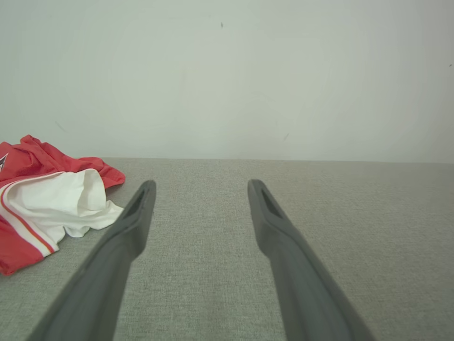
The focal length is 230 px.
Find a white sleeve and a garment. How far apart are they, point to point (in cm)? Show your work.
White sleeve: pixel (58, 200), depth ≈ 23.3 cm
Garment: pixel (19, 195), depth ≈ 23.3 cm
Offset across the image ≈ 4.4 cm
Depth offset = 23.3 - 23.3 = 0.0 cm
Straight-line distance = sqrt(offset across the image^2 + depth offset^2) = sqrt(4.4^2 + 0.0^2) = 4.4 cm
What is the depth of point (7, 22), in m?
0.471
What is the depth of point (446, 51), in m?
0.504
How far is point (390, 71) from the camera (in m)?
0.526
